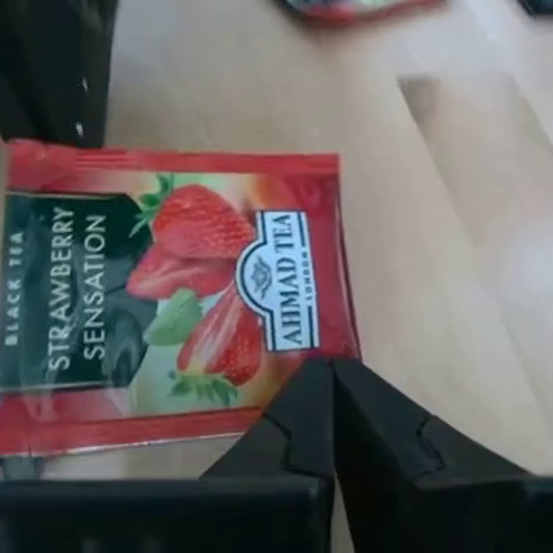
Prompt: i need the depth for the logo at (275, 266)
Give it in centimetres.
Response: about 11.1cm

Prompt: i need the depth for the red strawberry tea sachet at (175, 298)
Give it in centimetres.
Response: about 10.4cm

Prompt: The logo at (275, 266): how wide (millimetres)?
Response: about 17mm

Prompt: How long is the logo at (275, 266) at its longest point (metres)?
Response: about 0.033m

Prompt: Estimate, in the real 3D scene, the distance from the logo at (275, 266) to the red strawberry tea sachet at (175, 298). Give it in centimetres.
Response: about 2.3cm

